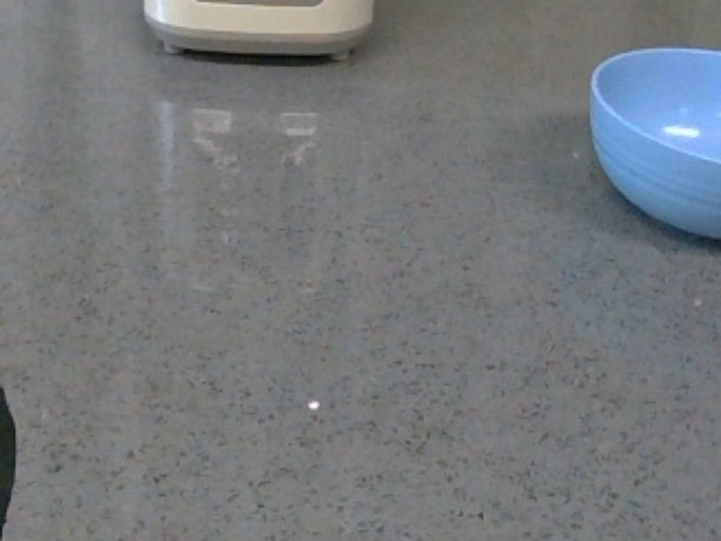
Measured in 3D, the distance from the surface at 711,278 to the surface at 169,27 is 352 mm.
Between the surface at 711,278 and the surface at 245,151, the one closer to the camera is the surface at 711,278.
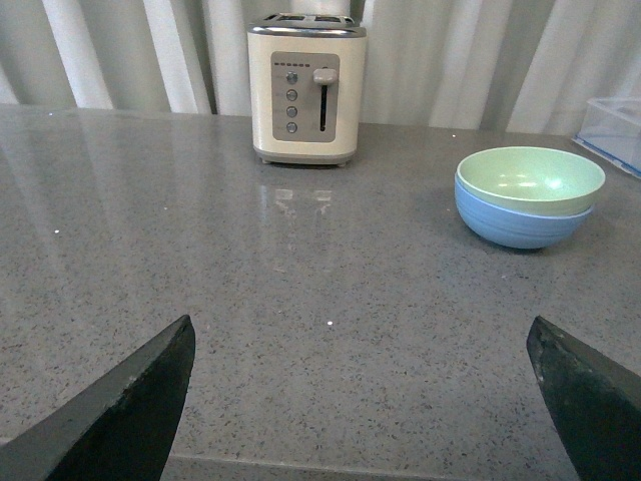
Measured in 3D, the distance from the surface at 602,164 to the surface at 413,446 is 646 mm.
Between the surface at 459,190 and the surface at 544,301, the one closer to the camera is the surface at 544,301.
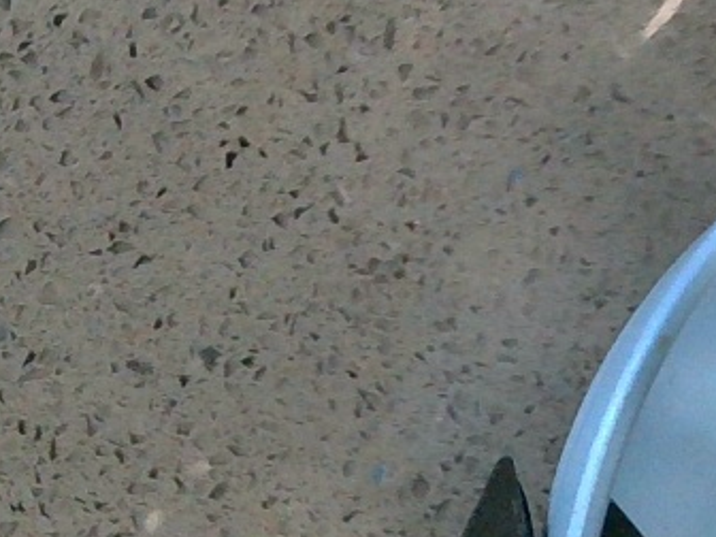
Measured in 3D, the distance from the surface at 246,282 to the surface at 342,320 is 17 mm.
